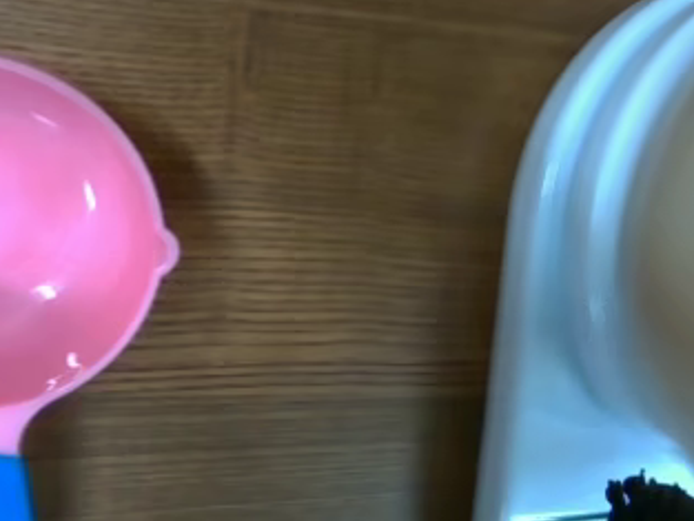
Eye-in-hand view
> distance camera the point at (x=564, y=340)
20.2 centimetres
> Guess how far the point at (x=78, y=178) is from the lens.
15.6 centimetres
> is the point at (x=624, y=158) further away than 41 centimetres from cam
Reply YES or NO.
NO
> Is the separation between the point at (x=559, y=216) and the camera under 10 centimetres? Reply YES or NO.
NO
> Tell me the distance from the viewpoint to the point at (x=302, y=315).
19.7 centimetres
